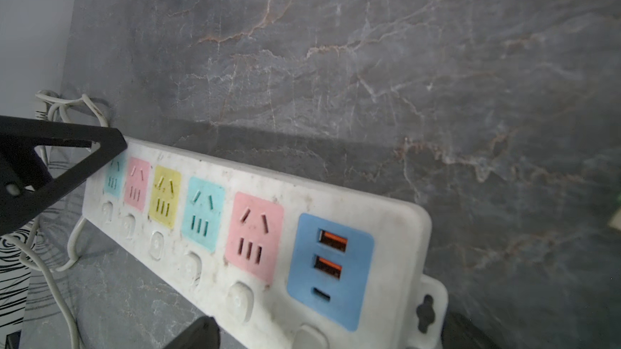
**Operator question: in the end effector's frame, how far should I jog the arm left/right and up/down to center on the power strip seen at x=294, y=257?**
left 1.2 centimetres, up 2.3 centimetres

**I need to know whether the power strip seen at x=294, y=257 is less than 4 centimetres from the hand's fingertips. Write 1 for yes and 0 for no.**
1

